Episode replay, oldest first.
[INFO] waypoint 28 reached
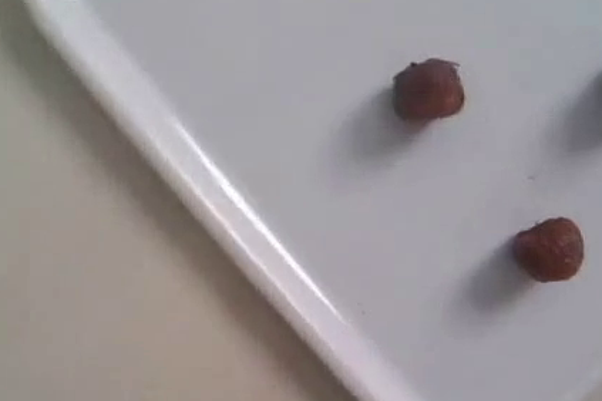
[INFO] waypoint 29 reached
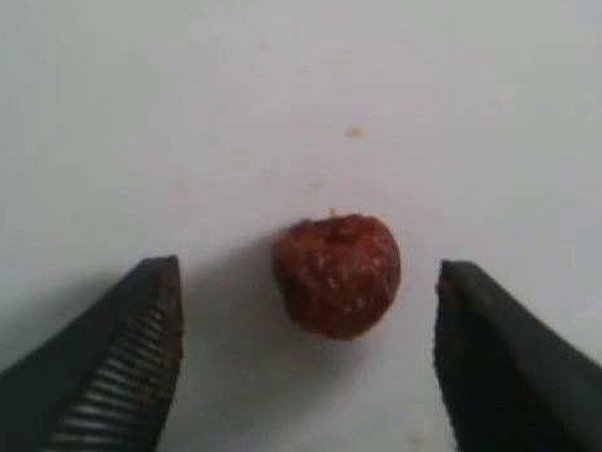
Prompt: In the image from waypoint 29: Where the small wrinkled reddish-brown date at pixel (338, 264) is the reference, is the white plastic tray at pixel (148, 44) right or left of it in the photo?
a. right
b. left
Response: b.

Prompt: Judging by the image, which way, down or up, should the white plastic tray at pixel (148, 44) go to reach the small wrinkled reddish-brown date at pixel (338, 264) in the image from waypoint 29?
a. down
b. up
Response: a.

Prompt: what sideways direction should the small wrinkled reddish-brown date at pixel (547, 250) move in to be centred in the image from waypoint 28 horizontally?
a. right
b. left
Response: b.

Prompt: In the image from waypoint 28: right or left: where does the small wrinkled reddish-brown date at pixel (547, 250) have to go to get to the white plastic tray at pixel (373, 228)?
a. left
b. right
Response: a.

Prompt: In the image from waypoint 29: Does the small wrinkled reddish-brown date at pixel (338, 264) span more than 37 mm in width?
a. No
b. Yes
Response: a.

